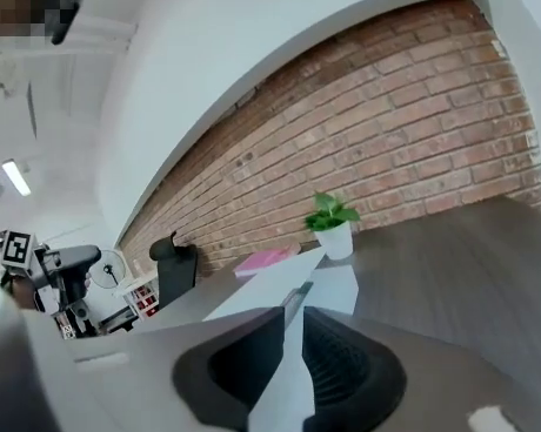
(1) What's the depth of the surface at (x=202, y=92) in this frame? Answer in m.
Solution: Depth: 0.638 m.
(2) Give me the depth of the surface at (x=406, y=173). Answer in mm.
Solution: Around 445 mm.
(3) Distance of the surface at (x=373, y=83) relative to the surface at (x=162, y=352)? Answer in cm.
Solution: Just about 68.6 cm.
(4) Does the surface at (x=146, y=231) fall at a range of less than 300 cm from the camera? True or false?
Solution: True.
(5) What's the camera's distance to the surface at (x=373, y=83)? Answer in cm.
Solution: Depth: 42.0 cm.
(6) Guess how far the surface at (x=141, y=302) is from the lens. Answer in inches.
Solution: That's 60.5 in.
